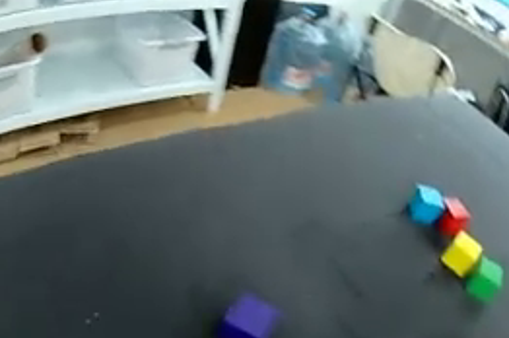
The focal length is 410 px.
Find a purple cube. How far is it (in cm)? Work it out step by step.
Pixel: (247, 325)
Edges: (225, 314), (269, 336)
Apparent span = sqrt((269 - 225)**2 + (336 - 314)**2) = 49 px
Actual span ~ 3.5 cm
Depth = focal length * actual span / apparent span = 410 * 3.5 / 49 = 29.3 cm
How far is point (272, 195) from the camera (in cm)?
43.4
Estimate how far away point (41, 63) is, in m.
1.547
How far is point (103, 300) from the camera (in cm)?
30.5
